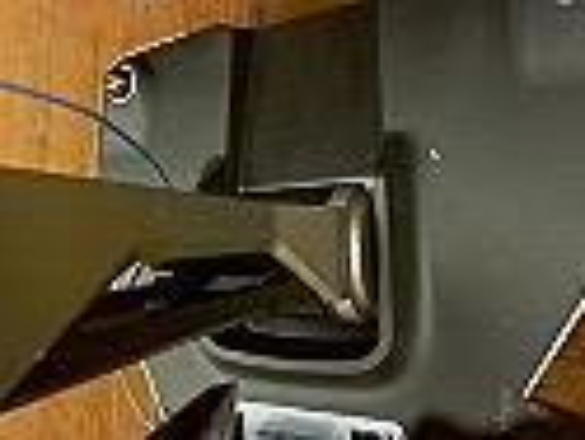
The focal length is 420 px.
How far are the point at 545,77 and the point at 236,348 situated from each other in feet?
1.28

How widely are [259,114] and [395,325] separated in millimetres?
311

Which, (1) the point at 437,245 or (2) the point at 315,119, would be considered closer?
(1) the point at 437,245

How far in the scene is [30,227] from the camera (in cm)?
13.4

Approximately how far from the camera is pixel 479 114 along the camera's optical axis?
381mm

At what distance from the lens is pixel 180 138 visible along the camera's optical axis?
0.55 m

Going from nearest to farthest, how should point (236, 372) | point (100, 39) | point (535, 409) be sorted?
point (535, 409), point (236, 372), point (100, 39)

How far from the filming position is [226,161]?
510 millimetres

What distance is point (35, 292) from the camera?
0.13 metres

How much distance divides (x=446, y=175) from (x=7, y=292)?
1.145ft

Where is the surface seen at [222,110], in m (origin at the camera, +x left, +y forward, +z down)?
(0.085, 0.521, -0.135)

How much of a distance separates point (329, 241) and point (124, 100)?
0.42m

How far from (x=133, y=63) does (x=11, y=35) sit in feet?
2.71

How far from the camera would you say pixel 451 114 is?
1.286ft

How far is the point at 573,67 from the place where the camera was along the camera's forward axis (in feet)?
1.15

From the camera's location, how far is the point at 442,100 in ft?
1.30

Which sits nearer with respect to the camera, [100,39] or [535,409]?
[535,409]

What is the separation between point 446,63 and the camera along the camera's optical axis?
40.1 cm

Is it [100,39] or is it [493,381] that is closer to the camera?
[493,381]

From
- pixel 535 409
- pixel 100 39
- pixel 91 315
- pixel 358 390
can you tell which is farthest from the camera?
pixel 100 39

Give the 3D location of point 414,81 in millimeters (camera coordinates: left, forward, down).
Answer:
(-120, 412, -137)

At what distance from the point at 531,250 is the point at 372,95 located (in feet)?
0.73

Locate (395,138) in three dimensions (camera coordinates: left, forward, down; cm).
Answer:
(-10.2, 41.2, -8.1)
